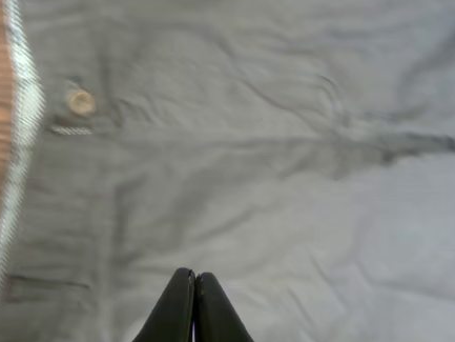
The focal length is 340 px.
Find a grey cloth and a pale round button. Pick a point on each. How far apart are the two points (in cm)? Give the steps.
Grey cloth: at (283, 163), depth ≈ 25.5 cm
Pale round button: at (82, 100), depth ≈ 21.5 cm
Gap in the image plane ≈ 14.2 cm
Depth gap = 25.5 - 21.5 = 4.0 cm
Distance = sqrt(gap in the image plane^2 + depth gap^2) = sqrt(14.2^2 + 4.0^2) = 14.8 cm
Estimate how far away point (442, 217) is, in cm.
30.0
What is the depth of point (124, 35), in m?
0.217
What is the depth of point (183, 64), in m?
0.229
